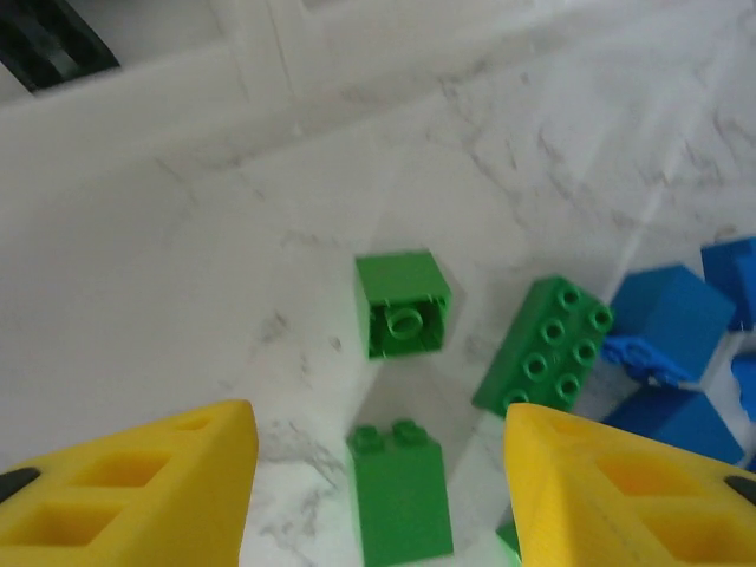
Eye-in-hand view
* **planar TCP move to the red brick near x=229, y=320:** Not in the image.
